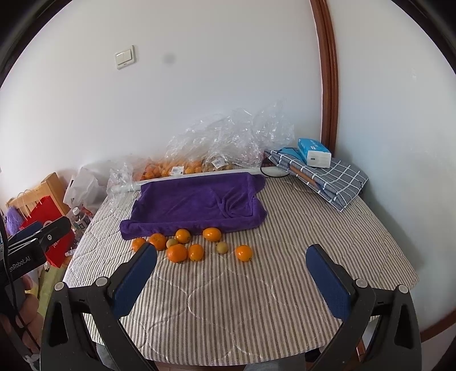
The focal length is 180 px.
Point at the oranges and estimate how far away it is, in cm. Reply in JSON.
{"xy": [177, 252], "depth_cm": 32.4}
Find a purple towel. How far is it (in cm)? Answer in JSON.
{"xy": [197, 202], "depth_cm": 49.3}
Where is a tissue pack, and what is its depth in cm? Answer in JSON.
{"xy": [313, 151], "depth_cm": 51.0}
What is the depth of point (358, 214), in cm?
39.0
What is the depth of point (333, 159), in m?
0.573
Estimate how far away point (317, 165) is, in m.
0.531
